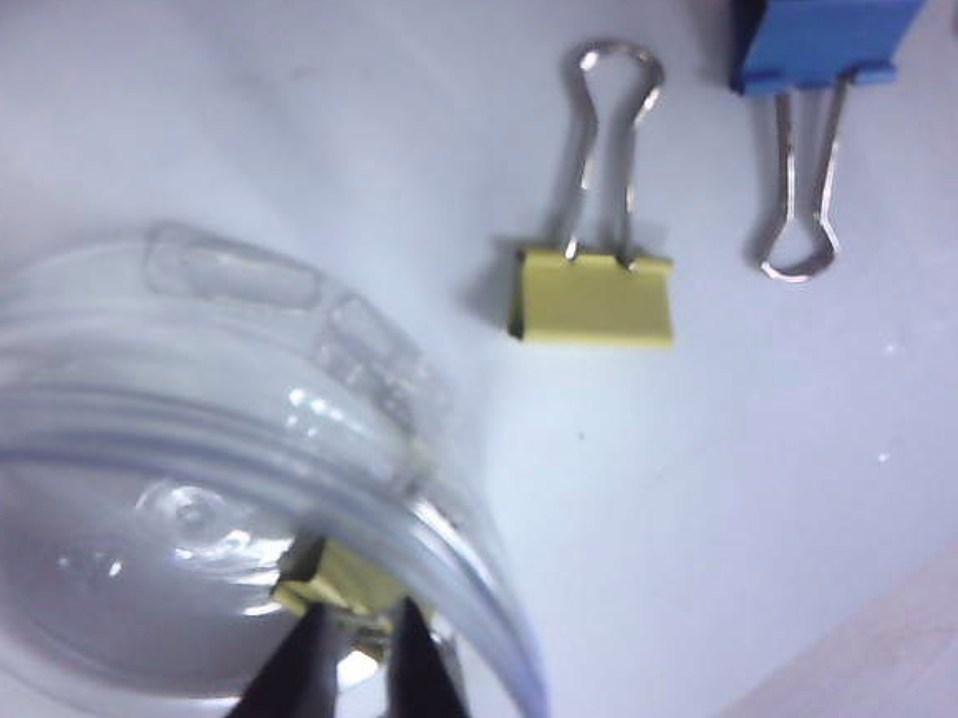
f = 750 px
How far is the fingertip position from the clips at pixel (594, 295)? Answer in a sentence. Right now, the clips at pixel (594, 295) is 6.2 cm from the gripper tips.
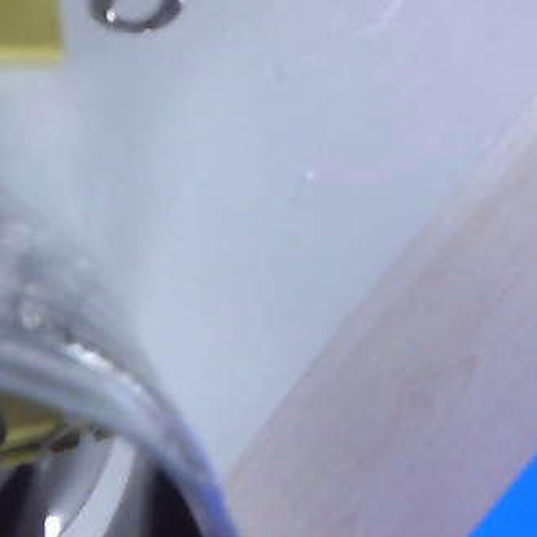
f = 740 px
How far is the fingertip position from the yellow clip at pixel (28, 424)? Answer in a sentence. Right now, the yellow clip at pixel (28, 424) is 4.4 cm from the gripper tips.
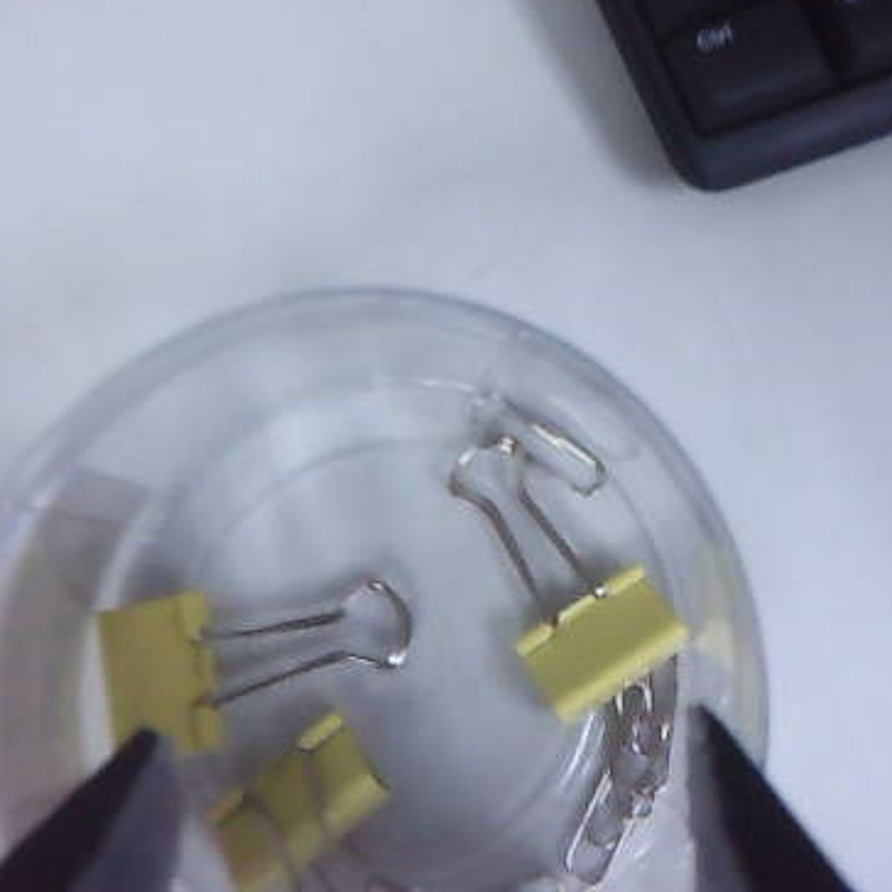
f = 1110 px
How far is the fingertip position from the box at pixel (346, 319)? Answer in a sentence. Right now, the box at pixel (346, 319) is 12.1 cm from the gripper tips.
